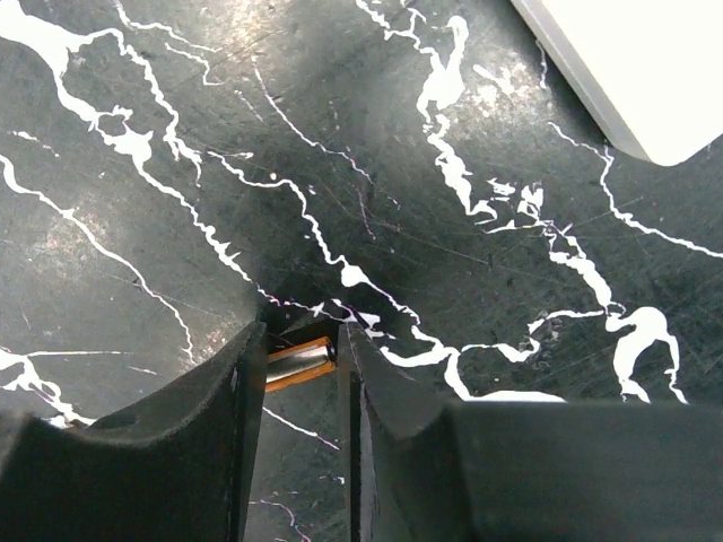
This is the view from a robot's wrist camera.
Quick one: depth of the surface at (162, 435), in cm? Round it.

6 cm.

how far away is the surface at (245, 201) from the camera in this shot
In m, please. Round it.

0.13 m.

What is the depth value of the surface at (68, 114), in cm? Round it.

12 cm.

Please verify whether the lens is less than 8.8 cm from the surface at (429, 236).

No.

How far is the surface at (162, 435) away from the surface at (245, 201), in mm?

82 mm.

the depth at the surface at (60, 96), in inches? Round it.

5 in.

